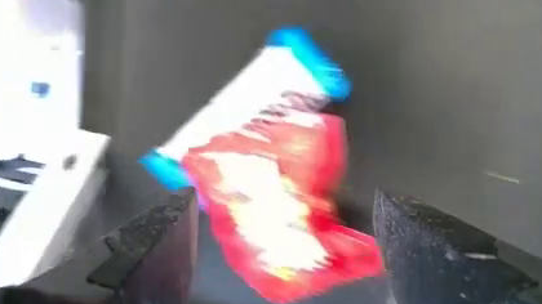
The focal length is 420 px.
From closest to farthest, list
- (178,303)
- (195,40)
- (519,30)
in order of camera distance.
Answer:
(178,303) < (519,30) < (195,40)

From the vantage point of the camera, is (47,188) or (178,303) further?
(47,188)

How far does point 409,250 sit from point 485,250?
0.064 feet

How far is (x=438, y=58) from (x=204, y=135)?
0.342ft

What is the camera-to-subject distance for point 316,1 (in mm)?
176

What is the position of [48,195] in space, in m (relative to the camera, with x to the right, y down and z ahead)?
(-0.109, 0.021, 0.199)

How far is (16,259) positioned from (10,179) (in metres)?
0.231

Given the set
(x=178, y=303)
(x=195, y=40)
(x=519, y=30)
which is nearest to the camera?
(x=178, y=303)

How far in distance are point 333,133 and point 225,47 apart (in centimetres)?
6.4

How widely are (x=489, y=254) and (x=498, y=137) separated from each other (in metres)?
0.117

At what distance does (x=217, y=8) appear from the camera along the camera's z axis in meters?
0.186

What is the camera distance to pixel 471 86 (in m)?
0.170

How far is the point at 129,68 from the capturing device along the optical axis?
0.201 meters

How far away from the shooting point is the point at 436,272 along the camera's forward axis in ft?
0.265

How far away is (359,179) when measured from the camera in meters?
0.188

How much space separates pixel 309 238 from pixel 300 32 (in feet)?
0.285

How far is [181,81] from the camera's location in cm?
19.7

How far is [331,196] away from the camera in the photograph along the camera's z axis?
0.589 feet

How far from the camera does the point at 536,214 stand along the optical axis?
17.5 cm

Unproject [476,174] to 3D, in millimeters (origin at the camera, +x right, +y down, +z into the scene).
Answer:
(84, 9, 177)

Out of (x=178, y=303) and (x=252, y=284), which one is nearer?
(x=178, y=303)

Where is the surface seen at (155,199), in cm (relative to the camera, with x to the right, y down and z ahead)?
(-5.9, 2.4, 21.2)
